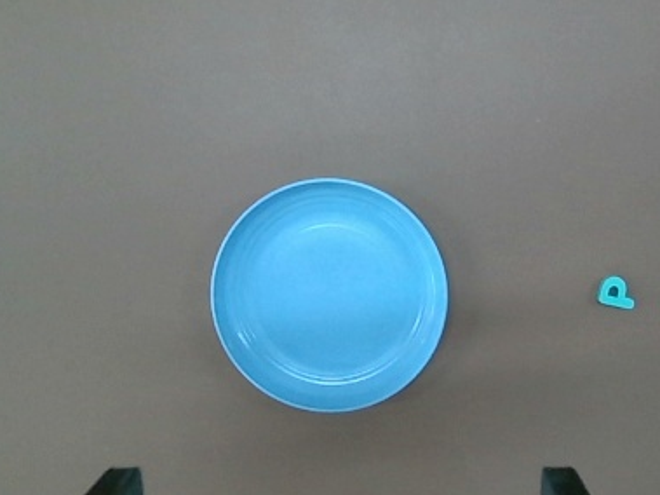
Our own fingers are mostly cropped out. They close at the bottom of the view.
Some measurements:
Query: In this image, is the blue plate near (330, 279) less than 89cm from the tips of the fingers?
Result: Yes.
